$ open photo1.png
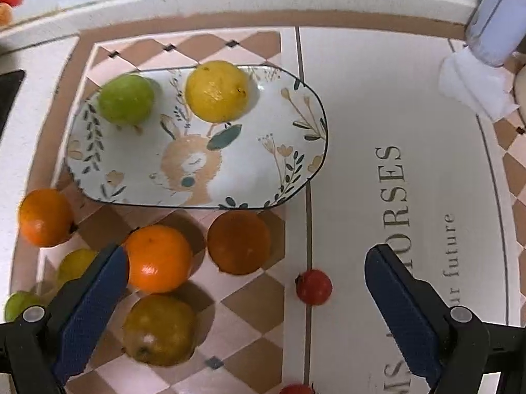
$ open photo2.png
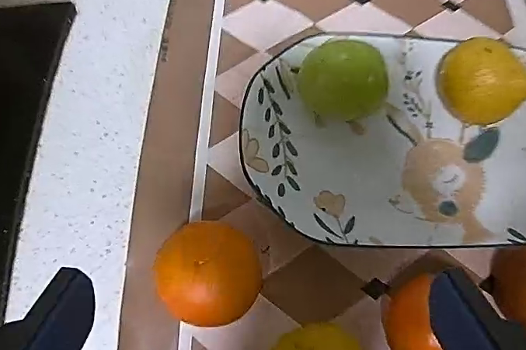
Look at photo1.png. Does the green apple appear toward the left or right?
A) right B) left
B)
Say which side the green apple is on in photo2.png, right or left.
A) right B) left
A)
